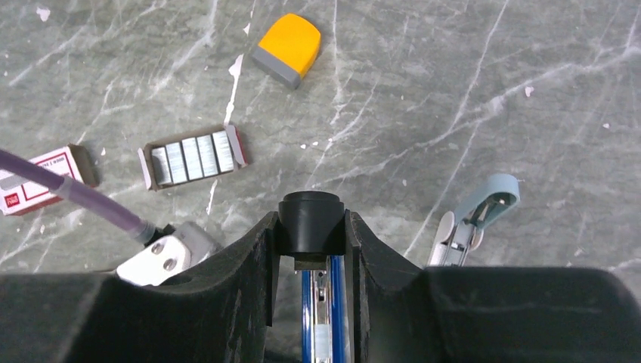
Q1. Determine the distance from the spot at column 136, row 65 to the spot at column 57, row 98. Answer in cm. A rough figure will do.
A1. 7 cm

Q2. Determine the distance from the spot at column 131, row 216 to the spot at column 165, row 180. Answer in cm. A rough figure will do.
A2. 11 cm

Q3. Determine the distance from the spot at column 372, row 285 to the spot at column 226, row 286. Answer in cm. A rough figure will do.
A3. 3 cm

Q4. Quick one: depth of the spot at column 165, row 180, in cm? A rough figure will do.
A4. 28 cm

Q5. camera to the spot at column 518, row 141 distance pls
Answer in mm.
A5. 291 mm

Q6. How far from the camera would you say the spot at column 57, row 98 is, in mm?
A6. 284 mm

